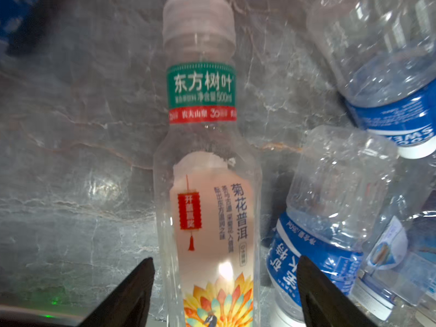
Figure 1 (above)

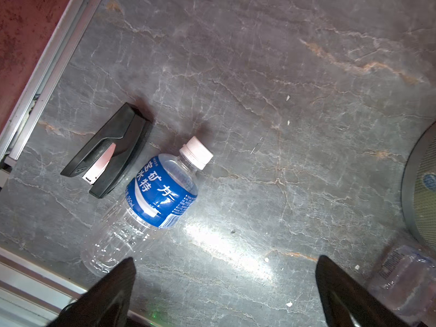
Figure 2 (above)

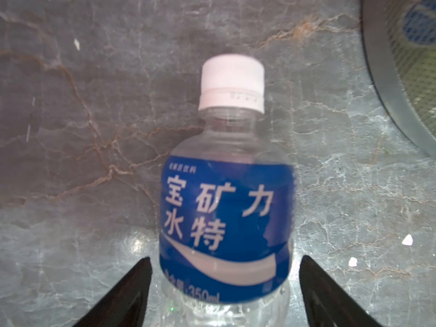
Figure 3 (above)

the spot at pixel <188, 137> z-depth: 12.0 cm
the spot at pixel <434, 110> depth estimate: 10.2 cm
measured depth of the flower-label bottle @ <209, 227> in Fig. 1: 8.8 cm
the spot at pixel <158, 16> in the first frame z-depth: 12.4 cm
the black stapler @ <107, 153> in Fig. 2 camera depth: 20.4 cm
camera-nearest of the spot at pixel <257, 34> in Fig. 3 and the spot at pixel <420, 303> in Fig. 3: the spot at pixel <257, 34> in Fig. 3
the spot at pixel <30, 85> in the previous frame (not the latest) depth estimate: 25.0 cm
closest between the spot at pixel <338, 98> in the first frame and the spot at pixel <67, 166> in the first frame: the spot at pixel <67, 166> in the first frame
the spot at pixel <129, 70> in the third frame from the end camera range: 12.6 cm
